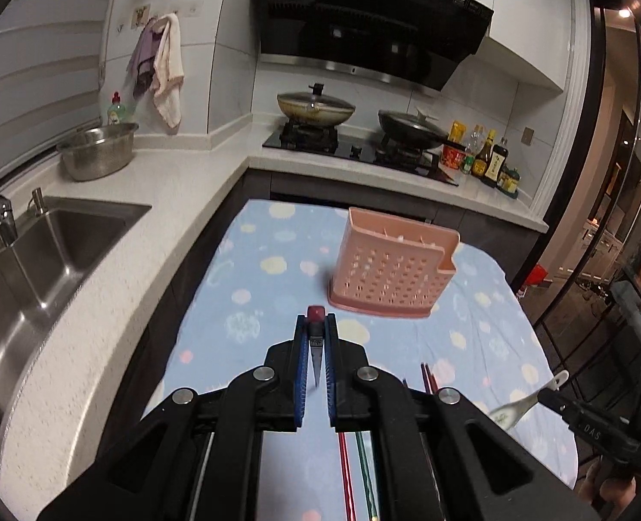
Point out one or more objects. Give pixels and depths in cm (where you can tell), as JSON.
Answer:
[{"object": "metal bowl", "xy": [98, 150], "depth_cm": 45.5}, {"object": "steel sink", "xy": [35, 267]}, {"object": "blue dotted tablecloth", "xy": [272, 267], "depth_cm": 45.4}, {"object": "pink perforated utensil holder", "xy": [393, 271], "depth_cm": 36.3}, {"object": "dark red chopstick", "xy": [316, 318], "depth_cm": 12.6}]

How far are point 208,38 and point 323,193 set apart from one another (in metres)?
0.63

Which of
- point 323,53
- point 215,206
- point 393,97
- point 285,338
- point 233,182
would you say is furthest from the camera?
point 393,97

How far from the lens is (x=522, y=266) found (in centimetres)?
105.7

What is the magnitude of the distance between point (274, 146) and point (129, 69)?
1.956 ft

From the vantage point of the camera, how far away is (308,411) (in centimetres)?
27.4

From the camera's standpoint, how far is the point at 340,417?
0.07 metres

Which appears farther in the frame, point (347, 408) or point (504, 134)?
point (504, 134)

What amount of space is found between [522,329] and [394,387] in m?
0.57

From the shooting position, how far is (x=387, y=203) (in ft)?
2.83

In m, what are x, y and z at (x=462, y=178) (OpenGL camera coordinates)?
(0.658, 0.373, -1.060)

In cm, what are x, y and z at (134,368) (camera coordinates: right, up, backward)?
(-23.0, -13.7, -24.9)

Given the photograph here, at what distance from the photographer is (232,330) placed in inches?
13.40

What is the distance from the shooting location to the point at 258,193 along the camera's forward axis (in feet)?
2.76

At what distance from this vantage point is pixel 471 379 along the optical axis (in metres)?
0.34

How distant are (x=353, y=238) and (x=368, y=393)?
276 mm

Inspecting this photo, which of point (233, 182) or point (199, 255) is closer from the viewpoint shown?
point (199, 255)

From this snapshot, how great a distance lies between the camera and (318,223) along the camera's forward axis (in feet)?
1.92
